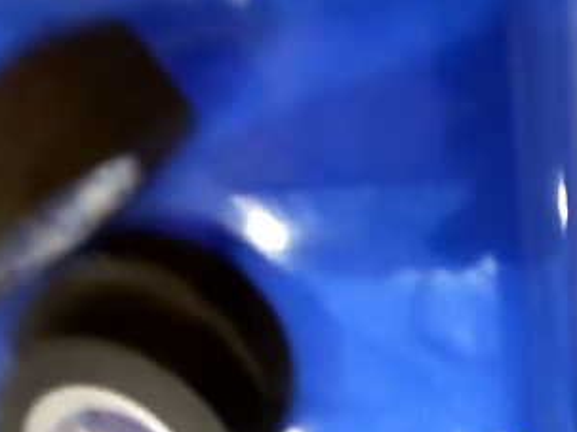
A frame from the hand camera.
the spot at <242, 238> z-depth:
17 centimeters
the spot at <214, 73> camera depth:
16 centimeters
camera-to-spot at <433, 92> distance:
15 centimeters
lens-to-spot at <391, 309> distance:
17 centimeters
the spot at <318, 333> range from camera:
17 centimeters
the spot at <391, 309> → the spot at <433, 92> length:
5 centimeters
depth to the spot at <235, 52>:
15 centimeters
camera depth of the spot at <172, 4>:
15 centimeters
